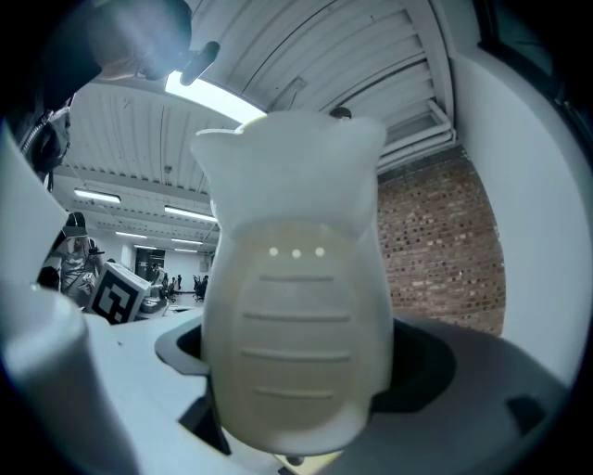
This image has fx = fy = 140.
Where along the depth axis is the spot at pixel (x=411, y=157), counting from the camera?
A. 2.16 m
B. 1.21 m
=> B
Where along the depth axis is the spot at pixel (x=400, y=123), counting from the camera?
A. 1.15 m
B. 0.68 m
=> A
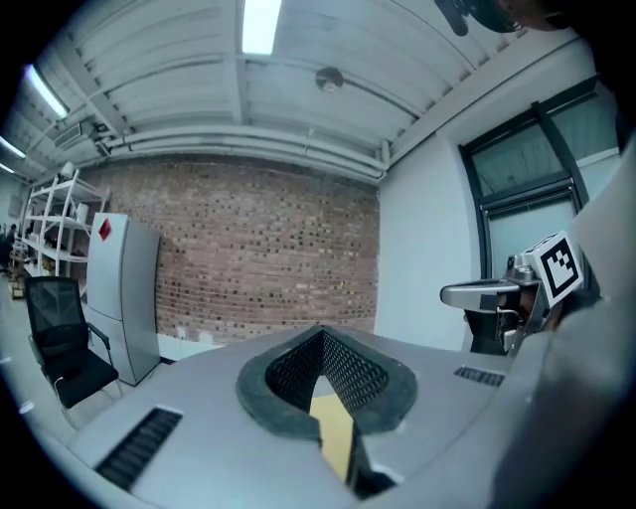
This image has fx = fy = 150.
Where along the depth axis is the spot at pixel (x=208, y=147), counting from the camera?
A. 1.21 m
B. 2.55 m
=> A
Where along the depth axis is the spot at pixel (x=238, y=313), counting from the camera?
A. 3.49 m
B. 0.84 m
C. 2.17 m
D. 1.35 m
=> D
